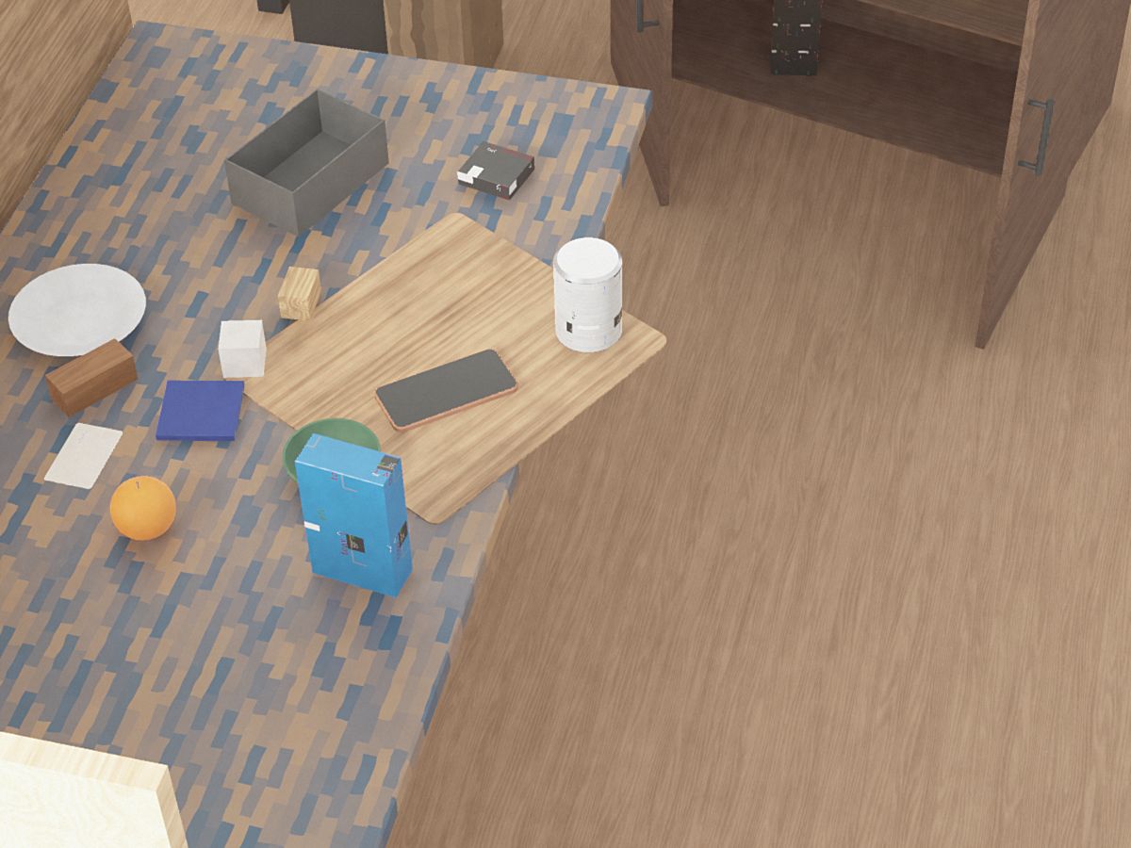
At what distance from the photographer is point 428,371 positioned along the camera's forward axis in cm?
241.9

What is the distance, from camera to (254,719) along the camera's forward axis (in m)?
2.110

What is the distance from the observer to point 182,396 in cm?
240.2

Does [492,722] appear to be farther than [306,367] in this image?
Yes

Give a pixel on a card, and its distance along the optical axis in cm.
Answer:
[83,455], 235.5 cm

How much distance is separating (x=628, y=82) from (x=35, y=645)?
184.9 centimetres

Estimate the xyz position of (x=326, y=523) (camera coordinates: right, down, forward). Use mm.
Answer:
(-233, 97, 2167)

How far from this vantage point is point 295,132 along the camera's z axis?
8.802 feet

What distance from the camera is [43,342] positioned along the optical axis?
246.4cm

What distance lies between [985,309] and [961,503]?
330 millimetres

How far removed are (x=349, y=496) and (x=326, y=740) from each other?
232mm

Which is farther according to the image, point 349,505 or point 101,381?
point 101,381

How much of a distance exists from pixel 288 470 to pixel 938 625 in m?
1.074

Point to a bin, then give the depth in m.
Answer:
(307, 162), 2.686 m

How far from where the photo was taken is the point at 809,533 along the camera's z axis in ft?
10.193

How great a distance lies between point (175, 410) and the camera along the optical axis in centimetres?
238.7

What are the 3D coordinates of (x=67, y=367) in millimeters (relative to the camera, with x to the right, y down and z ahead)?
(-538, -61, 2397)

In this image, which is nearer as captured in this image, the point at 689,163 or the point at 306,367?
the point at 306,367

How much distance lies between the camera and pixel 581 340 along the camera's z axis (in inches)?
95.65
